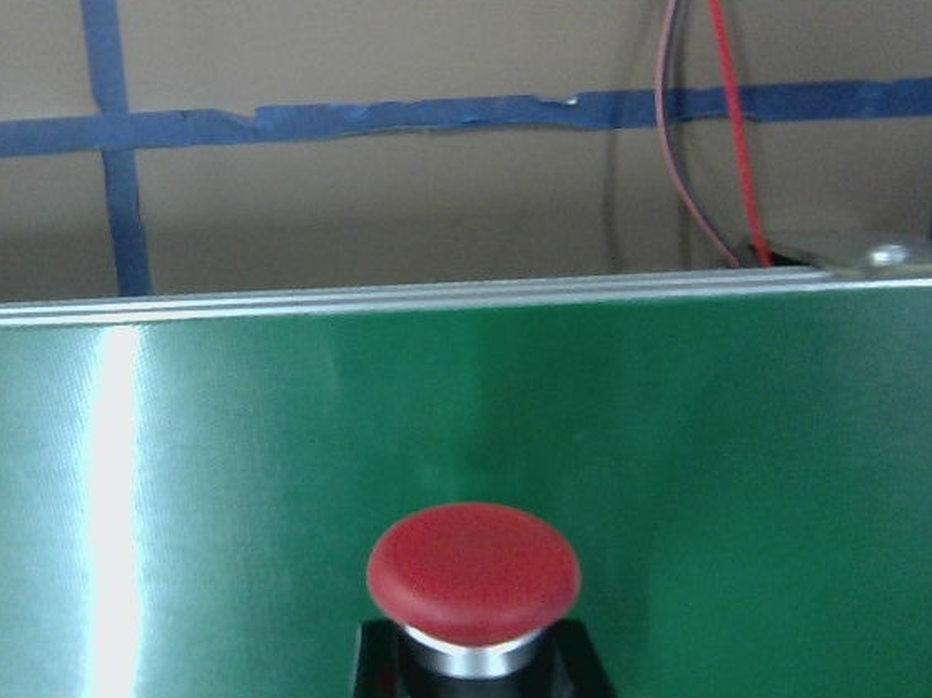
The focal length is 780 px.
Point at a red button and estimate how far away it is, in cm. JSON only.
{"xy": [471, 573], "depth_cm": 14.6}
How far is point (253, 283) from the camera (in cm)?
23.3
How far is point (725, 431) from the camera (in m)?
0.169
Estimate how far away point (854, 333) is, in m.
0.160
